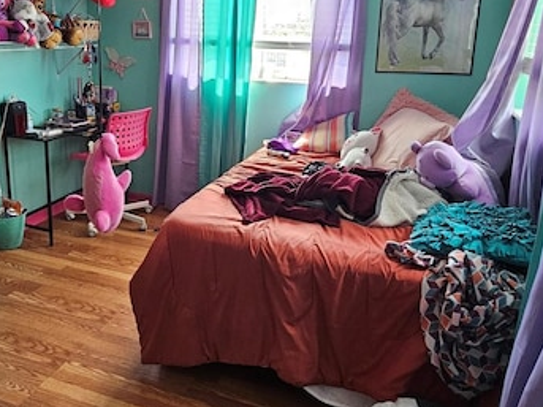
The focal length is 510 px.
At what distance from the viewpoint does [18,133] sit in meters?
3.21

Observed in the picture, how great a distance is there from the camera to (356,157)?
3.13 meters

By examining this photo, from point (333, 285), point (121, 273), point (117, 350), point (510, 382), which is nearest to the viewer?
point (510, 382)

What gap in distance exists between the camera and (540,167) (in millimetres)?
2196

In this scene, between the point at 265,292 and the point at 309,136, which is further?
the point at 309,136

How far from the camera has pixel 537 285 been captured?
1.40 metres

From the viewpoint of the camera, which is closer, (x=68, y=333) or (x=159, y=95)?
(x=68, y=333)

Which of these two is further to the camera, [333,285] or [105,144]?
[105,144]

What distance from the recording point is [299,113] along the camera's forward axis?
3.75 meters

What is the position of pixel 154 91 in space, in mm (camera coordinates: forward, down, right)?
(4035, -933, -975)

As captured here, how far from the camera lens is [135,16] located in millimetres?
3891

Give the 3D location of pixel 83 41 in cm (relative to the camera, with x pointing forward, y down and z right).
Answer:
(365, -125, -145)

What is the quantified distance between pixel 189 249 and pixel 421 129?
5.99 ft

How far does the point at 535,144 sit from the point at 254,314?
51.3 inches

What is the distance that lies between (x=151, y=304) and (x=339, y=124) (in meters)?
2.06

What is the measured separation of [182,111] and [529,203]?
2.51 metres

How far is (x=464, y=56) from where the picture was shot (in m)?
3.54

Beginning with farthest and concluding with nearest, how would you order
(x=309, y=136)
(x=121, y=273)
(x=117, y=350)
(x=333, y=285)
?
(x=309, y=136) > (x=121, y=273) > (x=117, y=350) > (x=333, y=285)

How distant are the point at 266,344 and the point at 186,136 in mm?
2280

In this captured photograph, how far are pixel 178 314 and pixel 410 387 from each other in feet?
3.01

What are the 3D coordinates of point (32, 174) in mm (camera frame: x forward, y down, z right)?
(3573, -212, -1795)

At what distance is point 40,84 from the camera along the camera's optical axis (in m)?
3.50

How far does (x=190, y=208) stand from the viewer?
224 centimetres
